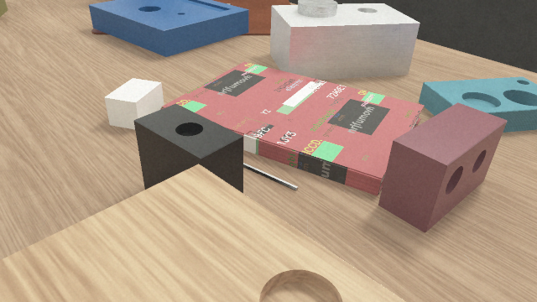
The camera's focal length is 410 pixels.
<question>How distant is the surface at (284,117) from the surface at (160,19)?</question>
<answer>25.6 cm.</answer>
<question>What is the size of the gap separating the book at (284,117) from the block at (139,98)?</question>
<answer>1.0 cm.</answer>
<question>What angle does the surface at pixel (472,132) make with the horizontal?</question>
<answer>0°.</answer>
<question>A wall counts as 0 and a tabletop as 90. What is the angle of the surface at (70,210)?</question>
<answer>90°.</answer>
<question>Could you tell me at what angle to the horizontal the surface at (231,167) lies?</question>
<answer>90°.</answer>
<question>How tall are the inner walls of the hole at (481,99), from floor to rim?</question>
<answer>0.7 cm.</answer>
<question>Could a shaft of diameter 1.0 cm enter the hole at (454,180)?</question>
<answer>Yes.</answer>
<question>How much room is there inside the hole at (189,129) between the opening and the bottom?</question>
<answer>0.6 cm.</answer>
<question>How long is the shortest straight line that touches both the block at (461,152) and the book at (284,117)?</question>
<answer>0.6 cm.</answer>
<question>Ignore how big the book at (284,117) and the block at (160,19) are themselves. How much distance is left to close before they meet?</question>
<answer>9.6 cm.</answer>
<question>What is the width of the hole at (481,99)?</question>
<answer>3.3 cm.</answer>
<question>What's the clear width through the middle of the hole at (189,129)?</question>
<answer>1.6 cm.</answer>
